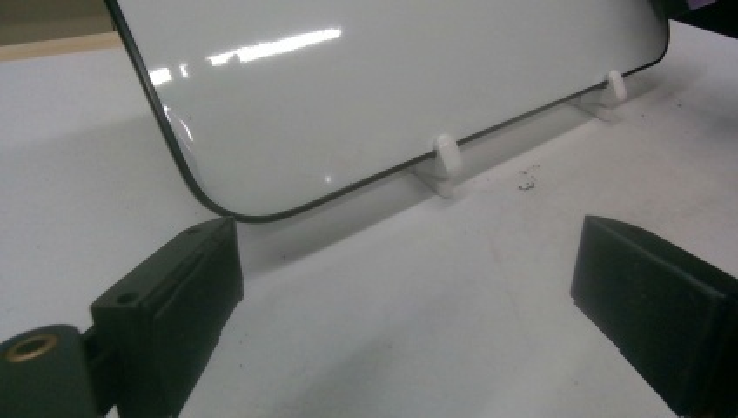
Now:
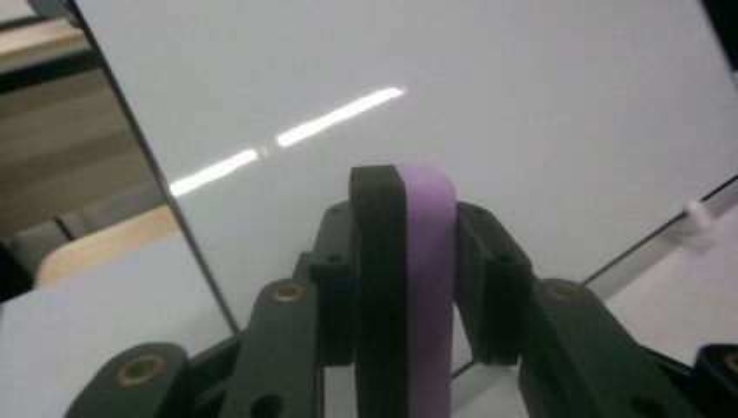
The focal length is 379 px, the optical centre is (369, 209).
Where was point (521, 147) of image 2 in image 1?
out of view
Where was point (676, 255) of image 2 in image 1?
[589, 125]
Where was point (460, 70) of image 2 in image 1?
out of view
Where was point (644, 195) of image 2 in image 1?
[577, 54]
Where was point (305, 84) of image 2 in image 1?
out of view
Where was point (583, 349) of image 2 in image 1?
on the gripper
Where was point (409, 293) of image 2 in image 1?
out of view
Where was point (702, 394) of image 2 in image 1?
on the gripper
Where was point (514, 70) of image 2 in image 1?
out of view
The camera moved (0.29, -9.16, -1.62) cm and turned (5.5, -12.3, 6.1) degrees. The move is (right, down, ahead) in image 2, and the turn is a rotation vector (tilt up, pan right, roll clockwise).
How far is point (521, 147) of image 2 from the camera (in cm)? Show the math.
In image 1: out of view, so can't triangulate
Depth ≈ 22.6 cm
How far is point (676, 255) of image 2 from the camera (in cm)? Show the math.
In image 1: (589, 125)
Lens distortion: small
Without the rotation = (589, 125) rotated by (-5.5, 12.3, -6.1) degrees = (698, 121)
Disparity in y = 121 − 255 = -134 px
Pixels from centre = 121 − 209 = -88 px
Depth = (focal length × move down − pixels from centre × move ahead) / disparity = (379 × (-9.16) − (-88) × (-1.62)) / (-134) = (-3471.64 − 142.56) / (-134) = -3614.2 / (-134) = 27.0 cm
